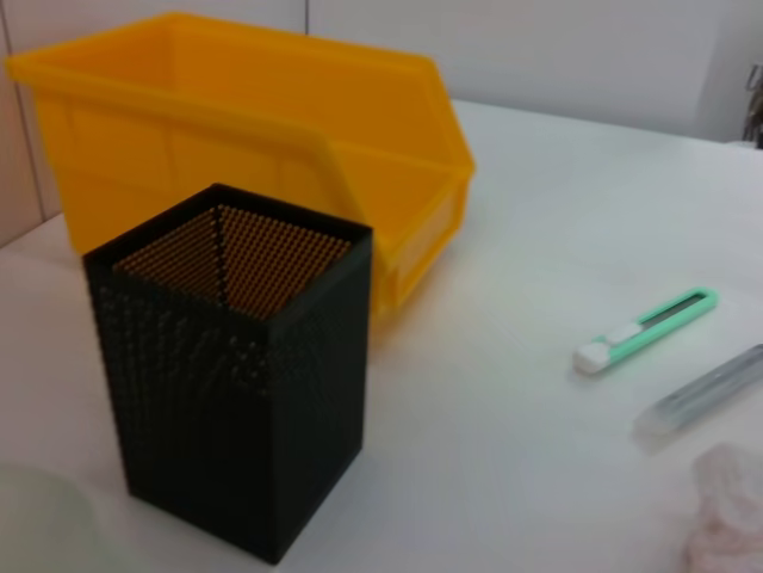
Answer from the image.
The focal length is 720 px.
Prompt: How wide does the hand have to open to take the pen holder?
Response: 9.8 centimeters

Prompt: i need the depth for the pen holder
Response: 23.1 centimeters

